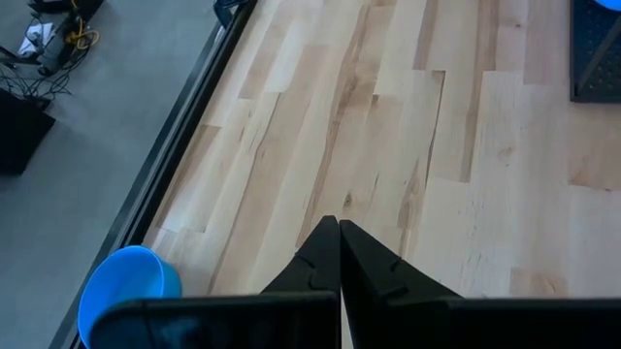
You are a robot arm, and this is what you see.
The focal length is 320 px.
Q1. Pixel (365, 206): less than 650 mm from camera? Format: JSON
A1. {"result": true}

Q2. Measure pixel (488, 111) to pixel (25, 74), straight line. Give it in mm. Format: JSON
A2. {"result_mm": 3618}

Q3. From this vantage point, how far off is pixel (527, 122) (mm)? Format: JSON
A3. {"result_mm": 347}

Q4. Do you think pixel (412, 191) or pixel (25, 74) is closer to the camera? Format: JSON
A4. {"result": "pixel (412, 191)"}

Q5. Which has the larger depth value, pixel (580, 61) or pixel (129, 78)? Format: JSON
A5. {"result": "pixel (129, 78)"}

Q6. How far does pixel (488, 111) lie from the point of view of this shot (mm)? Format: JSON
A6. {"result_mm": 366}

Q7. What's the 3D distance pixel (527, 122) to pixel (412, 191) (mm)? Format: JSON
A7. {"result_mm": 148}

